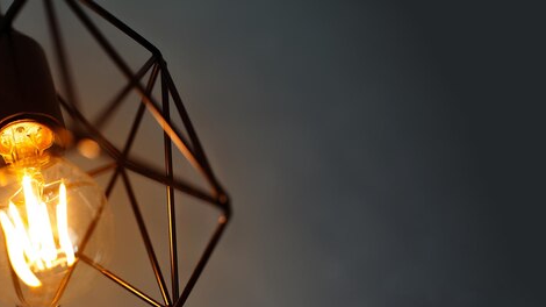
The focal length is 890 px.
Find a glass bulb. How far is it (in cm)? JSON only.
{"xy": [36, 223], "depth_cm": 48.4}
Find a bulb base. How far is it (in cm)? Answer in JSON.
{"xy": [13, 87], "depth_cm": 49.6}
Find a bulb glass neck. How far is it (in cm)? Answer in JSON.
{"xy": [22, 141], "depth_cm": 51.2}
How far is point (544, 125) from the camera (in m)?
0.68
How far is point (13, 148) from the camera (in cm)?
50.9
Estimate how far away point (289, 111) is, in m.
0.68
